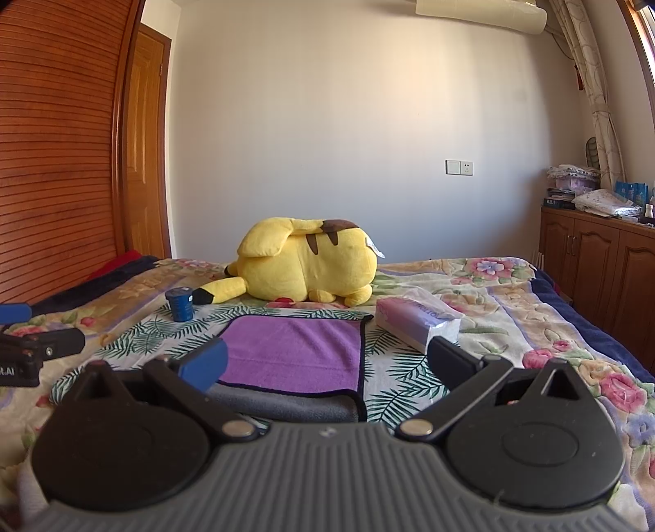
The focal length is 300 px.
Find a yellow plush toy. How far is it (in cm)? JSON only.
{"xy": [319, 261], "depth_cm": 78.7}
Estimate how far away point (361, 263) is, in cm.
76.8
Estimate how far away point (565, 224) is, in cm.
128.4
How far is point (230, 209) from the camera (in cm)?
187.7
